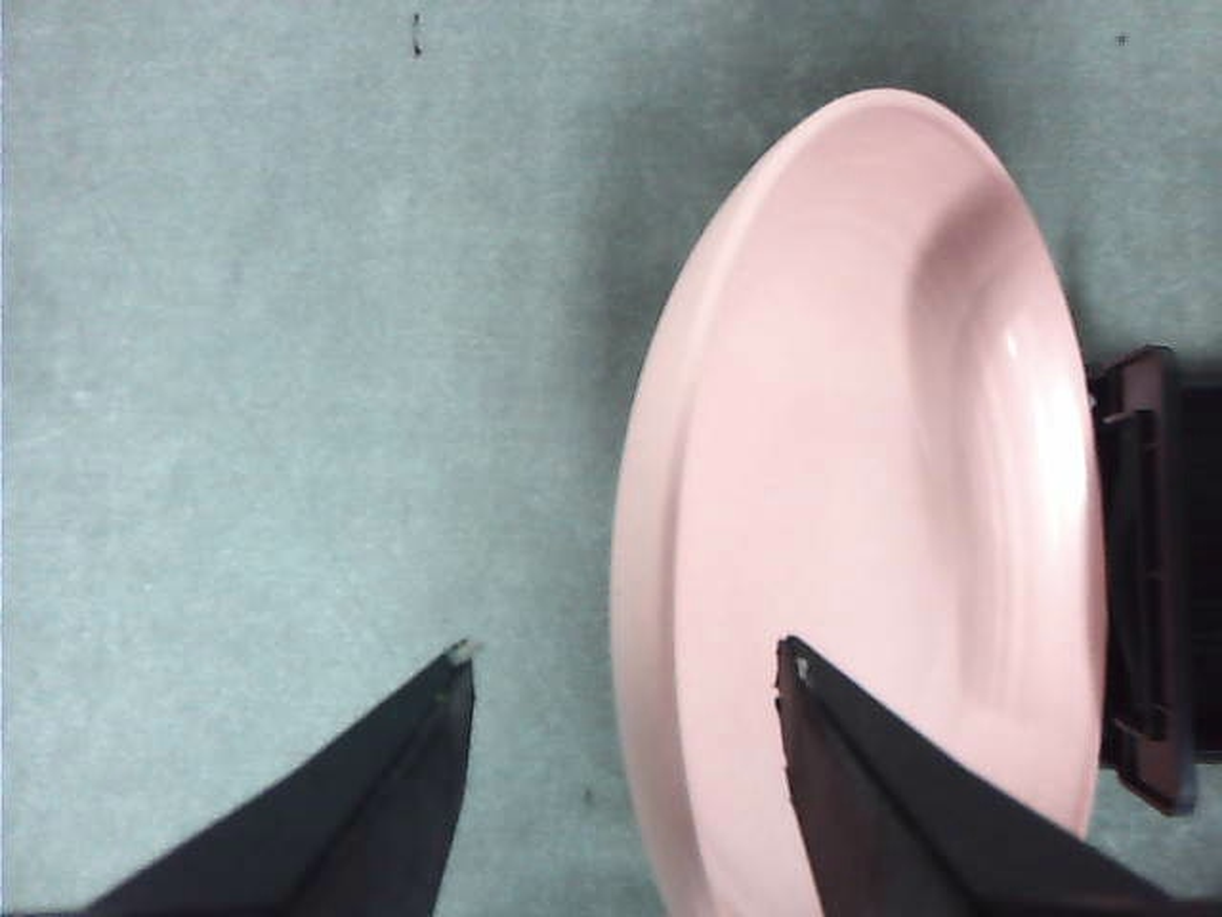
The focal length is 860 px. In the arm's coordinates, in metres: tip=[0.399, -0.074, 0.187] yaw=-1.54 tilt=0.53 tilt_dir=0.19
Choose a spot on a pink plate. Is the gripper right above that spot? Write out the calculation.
Pink plate: at (860, 469)
Spot straight below the gripper: (632, 668)
Gap right in the image ≈ 0.050 m
Gap up in the image ≈ 0.042 m
Image right, in the arm's axes = (cos(yaw), sin(yaw)) = (cos(-1.54), sin(-1.54)) = (0.031, -1.000)
Image up, in the arm's axes = (-sin(yaw), cos(yaw)) = (1.000, 0.031)
Move = gap right × image right + gap up × image up = 0.050 × (0.031, -1.000) + 0.042 × (1.000, 0.031) = (0.044, -0.049) m
New position = tip + move = (0.399, -0.074) + (0.044, -0.049) = (0.443, -0.123) m
Length of the move = √(0.044² + (-0.049)²) = 0.066 m
Lined up (within 0.02 m)? 0.066 ≥ 0.02, so no
